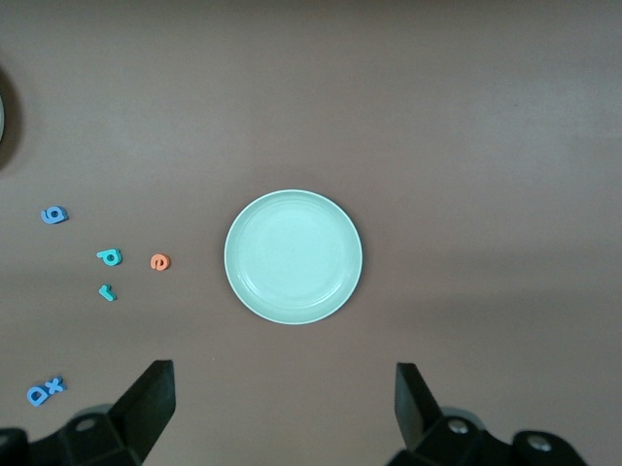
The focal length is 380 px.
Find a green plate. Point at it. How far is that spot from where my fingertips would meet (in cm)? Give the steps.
Where the fingertips would meet: pixel (288, 371), depth ≈ 16.4 cm
Green plate: pixel (293, 256), depth ≈ 56.2 cm
Ahead = object depth − fingertip depth = 56.2 − 16.4 = 39.8 cm
Right of the fingertips ≈ -2.0 cm
Down from the fingertips ≈ -2.6 cm
Straight-line distance = √(ahead² + right² + down²) = √(39.8² + (-2.0)² + (-2.6)²) = 39.9 cm
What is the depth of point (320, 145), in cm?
54.3
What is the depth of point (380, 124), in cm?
53.6
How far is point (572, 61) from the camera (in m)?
0.52
